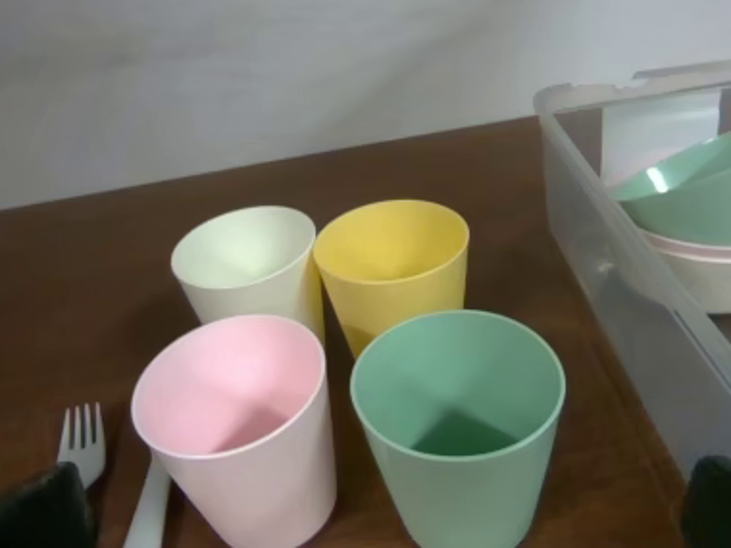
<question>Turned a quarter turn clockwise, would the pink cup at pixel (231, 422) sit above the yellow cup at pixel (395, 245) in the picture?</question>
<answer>yes</answer>
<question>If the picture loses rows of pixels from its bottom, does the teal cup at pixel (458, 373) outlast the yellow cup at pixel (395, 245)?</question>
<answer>no</answer>
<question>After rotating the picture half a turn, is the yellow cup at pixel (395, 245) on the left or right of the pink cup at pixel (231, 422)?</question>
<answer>left</answer>
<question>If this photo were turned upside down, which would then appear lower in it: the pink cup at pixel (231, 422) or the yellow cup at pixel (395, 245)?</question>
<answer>the yellow cup</answer>
